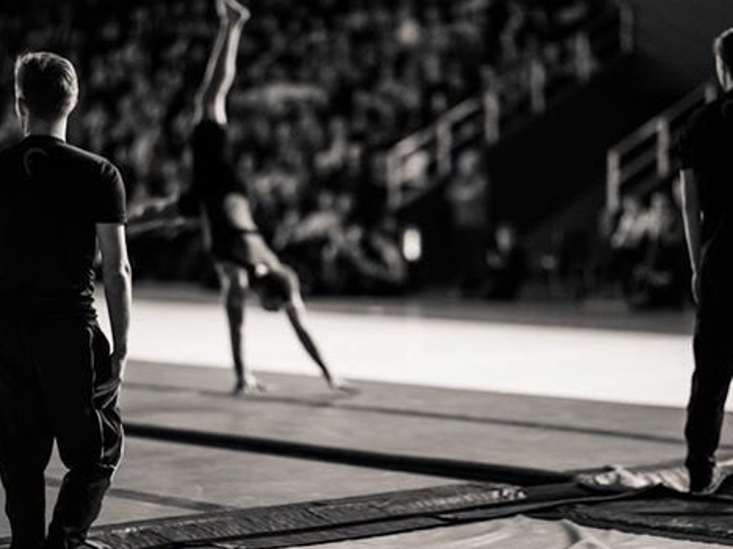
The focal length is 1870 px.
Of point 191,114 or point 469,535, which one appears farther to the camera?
point 191,114

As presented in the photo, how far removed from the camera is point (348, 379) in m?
11.0

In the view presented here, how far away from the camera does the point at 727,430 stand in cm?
853

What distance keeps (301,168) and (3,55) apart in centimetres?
917

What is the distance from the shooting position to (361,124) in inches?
837

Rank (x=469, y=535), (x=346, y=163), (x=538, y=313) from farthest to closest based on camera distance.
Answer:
(x=346, y=163), (x=538, y=313), (x=469, y=535)

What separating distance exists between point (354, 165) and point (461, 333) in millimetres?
5219

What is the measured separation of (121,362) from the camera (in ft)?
16.9

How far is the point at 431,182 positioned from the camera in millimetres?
20863

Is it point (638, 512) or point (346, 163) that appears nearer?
point (638, 512)

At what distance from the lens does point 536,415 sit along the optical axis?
9100 mm

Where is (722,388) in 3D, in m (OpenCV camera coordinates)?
(1.30, 0.42, 6.80)

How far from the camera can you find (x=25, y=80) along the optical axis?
5064mm

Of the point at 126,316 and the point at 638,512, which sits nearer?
the point at 126,316

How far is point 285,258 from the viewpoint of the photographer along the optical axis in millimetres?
19339

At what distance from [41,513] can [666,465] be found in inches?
118

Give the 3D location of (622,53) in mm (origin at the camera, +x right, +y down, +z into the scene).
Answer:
(2996, -2584, 21858)

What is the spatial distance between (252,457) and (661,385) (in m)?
3.83

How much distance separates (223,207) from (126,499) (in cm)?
331

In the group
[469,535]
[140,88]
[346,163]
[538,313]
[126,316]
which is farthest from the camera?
[140,88]

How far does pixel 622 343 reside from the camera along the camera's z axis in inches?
550

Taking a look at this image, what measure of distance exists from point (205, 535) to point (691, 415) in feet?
6.37

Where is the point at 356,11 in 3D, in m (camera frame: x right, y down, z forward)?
(-0.13, -3.36, 23.87)
